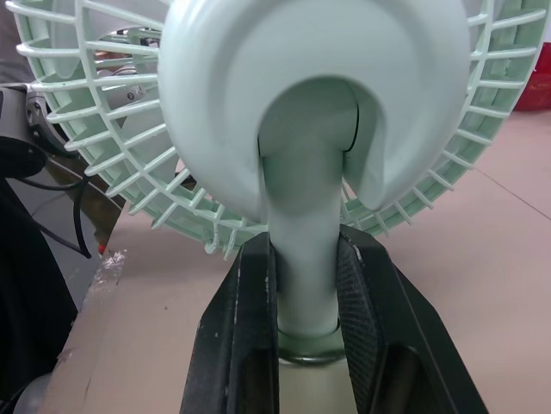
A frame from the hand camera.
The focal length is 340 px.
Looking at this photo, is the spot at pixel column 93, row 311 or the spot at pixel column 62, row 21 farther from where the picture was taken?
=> The spot at pixel column 93, row 311.
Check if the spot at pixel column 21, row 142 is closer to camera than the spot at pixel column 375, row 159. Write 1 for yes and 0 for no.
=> 0
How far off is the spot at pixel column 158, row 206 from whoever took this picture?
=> About 95 mm.
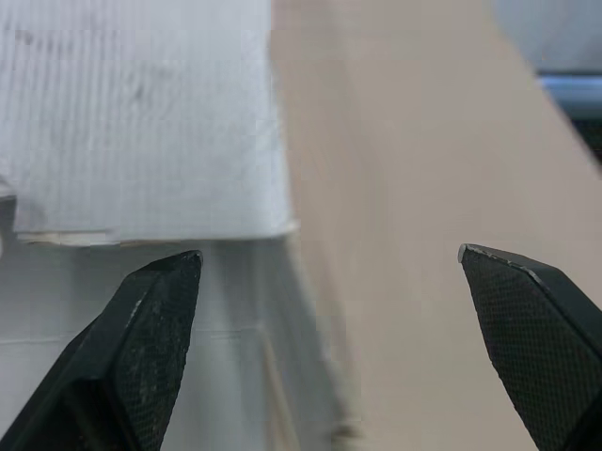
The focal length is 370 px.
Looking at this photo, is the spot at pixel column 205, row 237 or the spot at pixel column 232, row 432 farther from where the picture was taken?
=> The spot at pixel column 232, row 432.
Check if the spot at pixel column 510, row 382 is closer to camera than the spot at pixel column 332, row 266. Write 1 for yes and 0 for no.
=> 1
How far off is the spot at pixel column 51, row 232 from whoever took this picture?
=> About 79 mm.
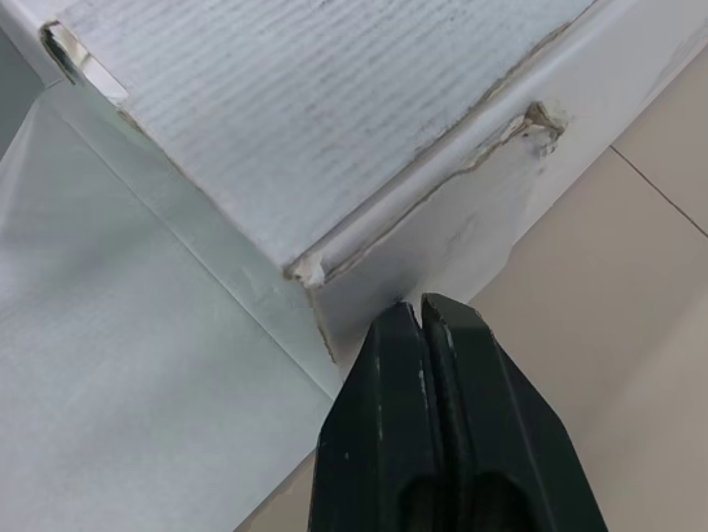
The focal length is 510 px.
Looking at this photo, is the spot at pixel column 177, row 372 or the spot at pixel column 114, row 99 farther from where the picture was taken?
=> The spot at pixel column 177, row 372.
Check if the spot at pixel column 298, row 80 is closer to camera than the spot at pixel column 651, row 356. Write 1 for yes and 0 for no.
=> 1
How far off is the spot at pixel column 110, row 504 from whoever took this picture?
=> About 134 mm.
